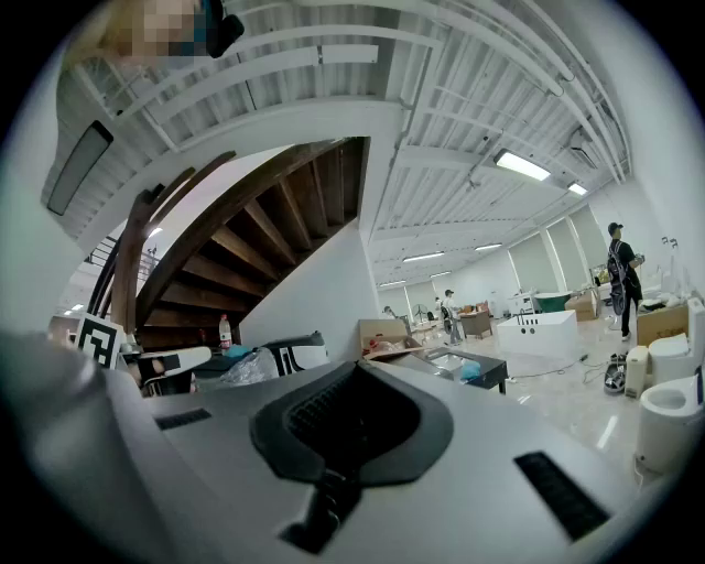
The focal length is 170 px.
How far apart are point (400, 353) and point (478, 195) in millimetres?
2822

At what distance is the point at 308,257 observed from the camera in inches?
80.34

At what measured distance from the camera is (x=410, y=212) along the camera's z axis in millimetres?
2547

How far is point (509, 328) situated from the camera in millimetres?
2489

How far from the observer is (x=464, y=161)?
1344mm

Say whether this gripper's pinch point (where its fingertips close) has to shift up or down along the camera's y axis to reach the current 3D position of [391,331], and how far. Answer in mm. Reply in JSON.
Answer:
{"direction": "down", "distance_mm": 541}

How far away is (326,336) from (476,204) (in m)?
3.328

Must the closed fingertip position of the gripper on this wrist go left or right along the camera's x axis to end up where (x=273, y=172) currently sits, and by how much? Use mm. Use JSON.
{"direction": "left", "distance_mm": 506}

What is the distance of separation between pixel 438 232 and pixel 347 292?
241.1 centimetres

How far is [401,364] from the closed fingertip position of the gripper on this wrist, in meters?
0.914

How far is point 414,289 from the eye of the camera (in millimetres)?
5386

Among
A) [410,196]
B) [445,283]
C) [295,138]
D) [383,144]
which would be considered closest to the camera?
[295,138]

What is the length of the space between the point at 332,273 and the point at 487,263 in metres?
5.535

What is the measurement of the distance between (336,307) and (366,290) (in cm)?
43.7

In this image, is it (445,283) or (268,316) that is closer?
(268,316)

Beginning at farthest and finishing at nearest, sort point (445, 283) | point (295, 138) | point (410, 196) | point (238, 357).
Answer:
1. point (445, 283)
2. point (410, 196)
3. point (295, 138)
4. point (238, 357)

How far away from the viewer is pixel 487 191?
2121 mm

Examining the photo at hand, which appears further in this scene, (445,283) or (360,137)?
(445,283)

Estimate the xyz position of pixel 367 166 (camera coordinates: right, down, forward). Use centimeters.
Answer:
(8.4, -97.4, 126.1)

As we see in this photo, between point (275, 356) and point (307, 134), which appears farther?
point (275, 356)

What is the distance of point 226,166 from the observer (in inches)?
33.18

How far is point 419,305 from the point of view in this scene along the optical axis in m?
5.267

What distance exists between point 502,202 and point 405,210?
2117 millimetres

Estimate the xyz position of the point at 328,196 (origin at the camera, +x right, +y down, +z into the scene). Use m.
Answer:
(-0.290, -0.851, 1.565)

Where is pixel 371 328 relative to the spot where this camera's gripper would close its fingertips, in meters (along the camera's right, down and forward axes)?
(0.176, 0.517, 1.820)

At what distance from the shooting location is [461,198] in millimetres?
2308

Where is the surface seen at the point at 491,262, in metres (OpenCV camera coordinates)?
(4.526, -0.611, 4.717)
